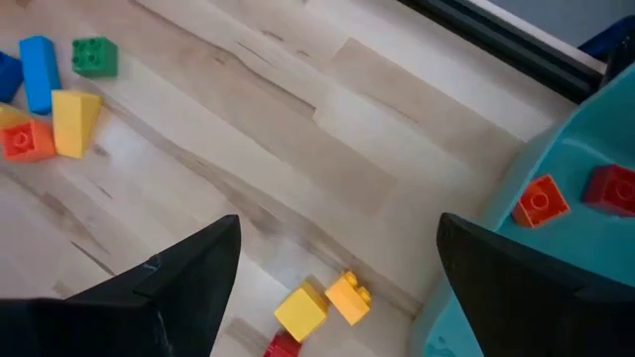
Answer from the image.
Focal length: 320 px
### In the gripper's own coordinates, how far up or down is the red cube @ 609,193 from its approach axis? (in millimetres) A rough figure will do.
43 mm down

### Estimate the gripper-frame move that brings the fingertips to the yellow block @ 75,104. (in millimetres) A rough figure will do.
232 mm to the left, 14 mm up, 202 mm forward

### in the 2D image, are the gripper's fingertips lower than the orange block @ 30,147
yes

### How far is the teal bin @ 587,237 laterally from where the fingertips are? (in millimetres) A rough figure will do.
209 mm to the right

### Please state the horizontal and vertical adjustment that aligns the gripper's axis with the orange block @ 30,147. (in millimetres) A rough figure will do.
275 mm to the left, 23 mm down

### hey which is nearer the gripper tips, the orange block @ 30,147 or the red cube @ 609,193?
the red cube

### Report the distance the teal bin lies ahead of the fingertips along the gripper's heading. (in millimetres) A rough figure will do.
129 mm

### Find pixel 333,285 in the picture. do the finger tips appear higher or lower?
higher

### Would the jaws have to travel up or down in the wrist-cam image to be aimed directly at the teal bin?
down

